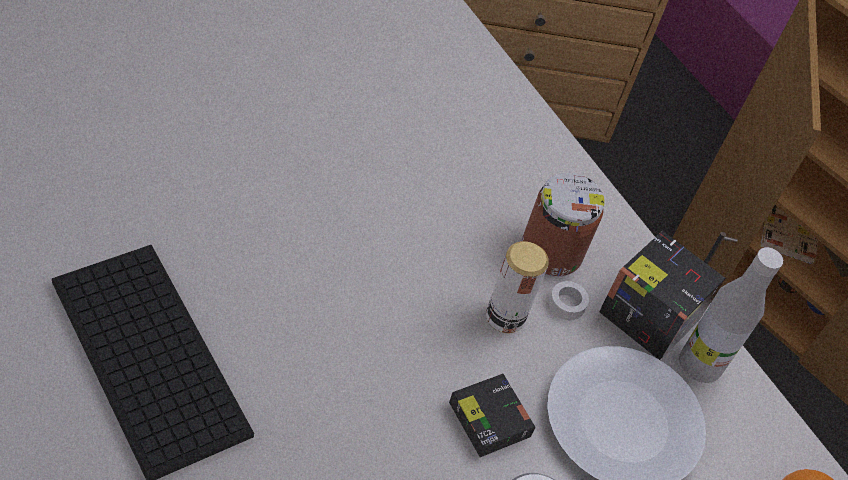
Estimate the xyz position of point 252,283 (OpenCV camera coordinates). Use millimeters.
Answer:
(-220, 56, 1444)

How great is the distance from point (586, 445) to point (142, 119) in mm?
759

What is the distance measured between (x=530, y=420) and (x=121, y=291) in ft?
1.72

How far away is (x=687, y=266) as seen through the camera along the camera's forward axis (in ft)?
4.75

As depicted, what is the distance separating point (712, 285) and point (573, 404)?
23.6cm

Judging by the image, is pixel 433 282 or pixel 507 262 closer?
pixel 507 262

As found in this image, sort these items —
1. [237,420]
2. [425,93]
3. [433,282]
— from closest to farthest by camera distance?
[237,420] < [433,282] < [425,93]

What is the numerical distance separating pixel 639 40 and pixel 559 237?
4.242 ft

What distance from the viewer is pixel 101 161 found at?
1528mm

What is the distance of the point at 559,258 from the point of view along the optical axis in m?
1.49

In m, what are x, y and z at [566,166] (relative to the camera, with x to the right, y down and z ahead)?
(0.210, -0.108, 1.659)

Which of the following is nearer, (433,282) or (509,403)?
(509,403)

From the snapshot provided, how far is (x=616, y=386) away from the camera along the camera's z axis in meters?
1.43

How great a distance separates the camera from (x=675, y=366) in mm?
1468

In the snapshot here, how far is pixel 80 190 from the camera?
149.3 centimetres

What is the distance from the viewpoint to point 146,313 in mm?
1372

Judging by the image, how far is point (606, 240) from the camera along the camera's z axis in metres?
1.58

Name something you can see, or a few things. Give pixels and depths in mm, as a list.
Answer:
- box (491,415): 1349 mm
